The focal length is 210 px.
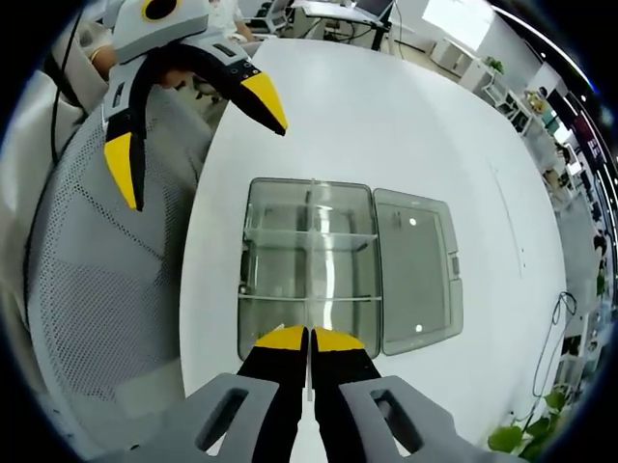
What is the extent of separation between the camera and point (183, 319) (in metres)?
0.175

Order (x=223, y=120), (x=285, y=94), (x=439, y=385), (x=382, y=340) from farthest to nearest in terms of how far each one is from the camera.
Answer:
1. (x=285, y=94)
2. (x=223, y=120)
3. (x=439, y=385)
4. (x=382, y=340)

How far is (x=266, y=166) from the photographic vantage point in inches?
9.55

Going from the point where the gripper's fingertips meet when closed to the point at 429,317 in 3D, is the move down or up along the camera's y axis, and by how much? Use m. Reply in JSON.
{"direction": "down", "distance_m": 0.024}

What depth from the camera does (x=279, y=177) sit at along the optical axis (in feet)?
0.785

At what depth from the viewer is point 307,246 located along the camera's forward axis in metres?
0.208

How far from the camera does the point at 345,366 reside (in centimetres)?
6.7

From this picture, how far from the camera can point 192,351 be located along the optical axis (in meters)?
0.165

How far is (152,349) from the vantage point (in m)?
0.145

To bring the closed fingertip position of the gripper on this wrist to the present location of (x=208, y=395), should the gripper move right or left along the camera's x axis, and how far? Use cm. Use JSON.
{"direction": "left", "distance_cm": 3.6}

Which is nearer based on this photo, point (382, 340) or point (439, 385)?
point (382, 340)

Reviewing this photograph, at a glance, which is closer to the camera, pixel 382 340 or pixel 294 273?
pixel 382 340

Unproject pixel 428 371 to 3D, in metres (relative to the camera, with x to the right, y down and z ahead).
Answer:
(0.146, 0.168, 0.179)

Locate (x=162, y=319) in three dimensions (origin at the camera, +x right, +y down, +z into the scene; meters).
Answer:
(-0.173, 0.099, 0.180)

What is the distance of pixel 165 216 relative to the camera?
21.0 centimetres

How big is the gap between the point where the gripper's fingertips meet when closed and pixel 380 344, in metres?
0.069

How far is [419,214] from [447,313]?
0.394 ft

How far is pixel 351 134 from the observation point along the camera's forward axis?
0.908 ft

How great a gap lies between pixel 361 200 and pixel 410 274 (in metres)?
0.093

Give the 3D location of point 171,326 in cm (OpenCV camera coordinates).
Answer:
(-17.0, 11.1, 19.1)

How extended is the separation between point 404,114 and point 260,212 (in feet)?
1.099

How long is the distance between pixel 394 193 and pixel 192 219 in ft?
0.756

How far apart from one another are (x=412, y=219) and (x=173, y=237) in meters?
0.294

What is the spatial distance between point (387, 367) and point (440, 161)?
32.8 cm

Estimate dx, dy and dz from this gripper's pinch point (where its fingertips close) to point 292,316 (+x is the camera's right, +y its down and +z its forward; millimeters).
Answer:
(-21, 18, 64)

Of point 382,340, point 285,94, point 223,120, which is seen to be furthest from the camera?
point 285,94

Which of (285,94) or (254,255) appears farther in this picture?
(285,94)
